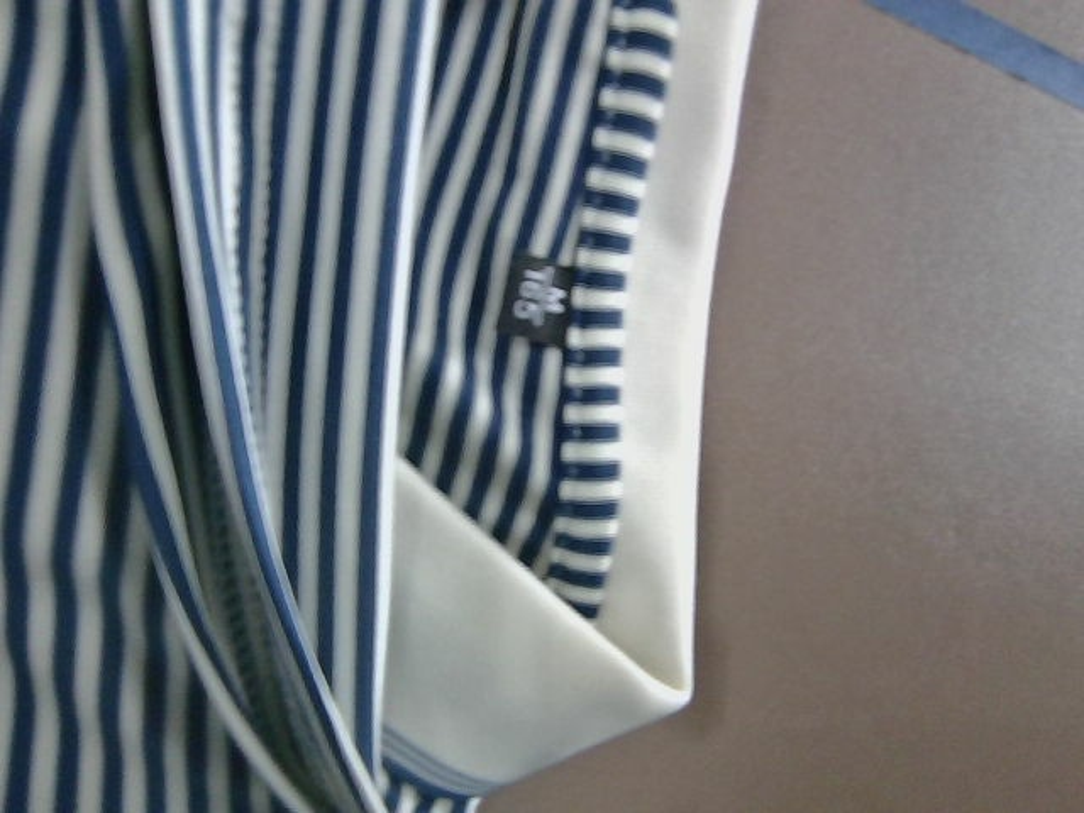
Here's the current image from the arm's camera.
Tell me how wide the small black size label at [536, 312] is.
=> About 0.5 in
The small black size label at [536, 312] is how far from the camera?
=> About 5.2 in
